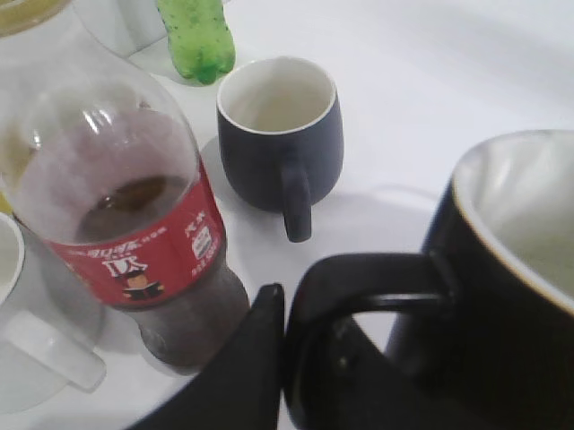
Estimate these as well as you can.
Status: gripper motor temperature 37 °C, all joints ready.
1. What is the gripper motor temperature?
The gripper motor temperature is 37 °C.
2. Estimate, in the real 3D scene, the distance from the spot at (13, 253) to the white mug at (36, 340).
6.1 cm.
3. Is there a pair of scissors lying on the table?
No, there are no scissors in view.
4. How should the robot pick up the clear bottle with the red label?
Grip it gently around its side and keep it upright, so the plastic isn't crushed and the dark liquid doesn't slosh.
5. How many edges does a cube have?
A cube has 12 edges.
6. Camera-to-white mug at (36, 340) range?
20.8 cm.
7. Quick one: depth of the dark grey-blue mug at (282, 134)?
25.7 cm.
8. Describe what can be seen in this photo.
Several mugs and bottles are on a white surface. Dark mugs with pale insides are in the middle and close up on the right, and a white mug is on the left. A clear bottle with a red label and dark liquid stands beside the white mug, with part of a green bottle behind.
